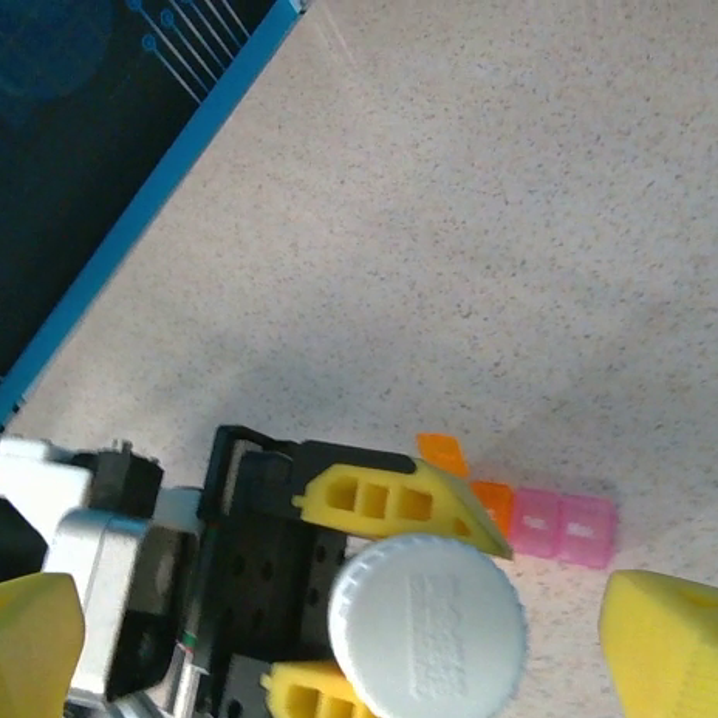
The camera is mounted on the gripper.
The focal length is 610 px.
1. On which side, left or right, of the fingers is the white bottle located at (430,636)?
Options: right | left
right
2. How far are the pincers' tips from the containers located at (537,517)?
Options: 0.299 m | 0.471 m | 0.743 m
0.299 m
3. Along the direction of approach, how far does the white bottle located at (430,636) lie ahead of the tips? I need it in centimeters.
2.3 cm
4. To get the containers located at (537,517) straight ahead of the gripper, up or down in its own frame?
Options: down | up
down
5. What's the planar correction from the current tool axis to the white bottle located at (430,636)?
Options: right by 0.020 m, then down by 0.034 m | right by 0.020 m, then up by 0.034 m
right by 0.020 m, then down by 0.034 m
